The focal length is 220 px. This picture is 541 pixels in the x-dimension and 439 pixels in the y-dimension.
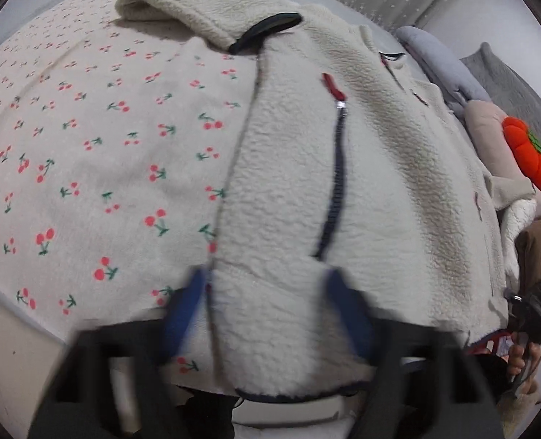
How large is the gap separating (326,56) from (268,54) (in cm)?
8.5

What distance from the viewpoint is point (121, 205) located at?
10.2 centimetres

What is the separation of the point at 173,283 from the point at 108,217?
50 mm

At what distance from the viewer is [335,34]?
0.693 ft

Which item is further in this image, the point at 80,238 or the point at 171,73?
the point at 171,73

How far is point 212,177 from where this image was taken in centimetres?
12.6

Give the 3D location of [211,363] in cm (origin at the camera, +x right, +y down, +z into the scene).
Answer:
(-2.9, 7.2, 9.2)

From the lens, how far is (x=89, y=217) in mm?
91

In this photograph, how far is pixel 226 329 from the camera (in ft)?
0.30

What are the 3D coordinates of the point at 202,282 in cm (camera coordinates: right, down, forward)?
(-3.2, 3.0, 9.9)

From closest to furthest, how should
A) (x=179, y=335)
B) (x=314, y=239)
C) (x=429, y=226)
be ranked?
(x=179, y=335)
(x=314, y=239)
(x=429, y=226)

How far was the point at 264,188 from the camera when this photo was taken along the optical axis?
11.9cm

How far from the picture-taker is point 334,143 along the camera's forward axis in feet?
0.50

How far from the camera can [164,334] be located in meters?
0.07

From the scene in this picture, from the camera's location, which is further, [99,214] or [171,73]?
[171,73]

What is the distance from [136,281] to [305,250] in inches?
3.42

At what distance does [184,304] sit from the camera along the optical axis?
0.266 ft

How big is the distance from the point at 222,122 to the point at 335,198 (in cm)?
9.0

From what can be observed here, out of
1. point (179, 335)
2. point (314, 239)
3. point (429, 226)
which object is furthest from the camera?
point (429, 226)

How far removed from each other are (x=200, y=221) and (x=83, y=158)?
88 millimetres

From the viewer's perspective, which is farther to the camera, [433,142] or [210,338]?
[433,142]

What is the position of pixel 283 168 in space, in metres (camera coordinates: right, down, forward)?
(0.008, -0.030, 0.127)

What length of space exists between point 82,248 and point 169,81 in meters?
0.14
